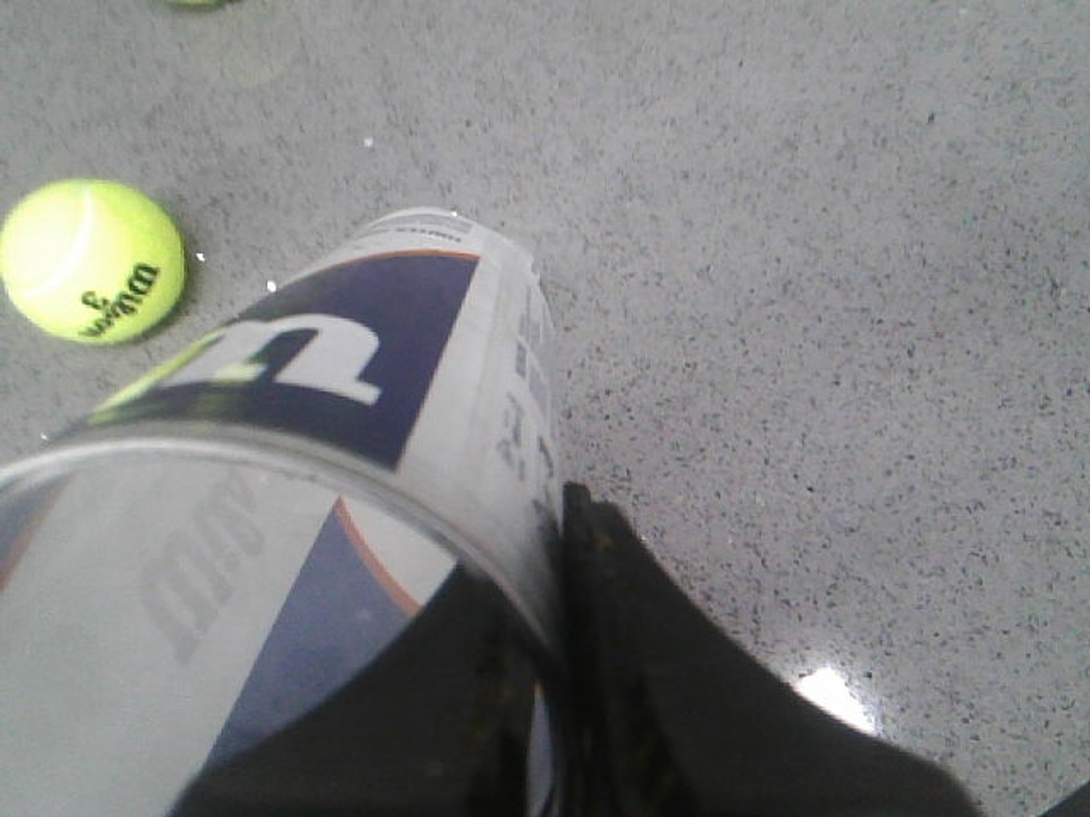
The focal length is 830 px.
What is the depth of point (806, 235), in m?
0.37
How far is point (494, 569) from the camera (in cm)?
8.9
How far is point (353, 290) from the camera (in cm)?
13.0
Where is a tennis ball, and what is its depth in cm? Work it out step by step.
Pixel: (92, 259)
Endpoints: (91, 181), (91, 342)
Span in the image = 342 − 181 = 161 px
Physical span ≈ 6.5 cm
Distance from the camera = focal length × physical span ÷ span in the image = 830 × 6.5 ÷ 161 = 33.5 cm
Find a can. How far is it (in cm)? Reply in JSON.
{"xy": [232, 548], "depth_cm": 14.8}
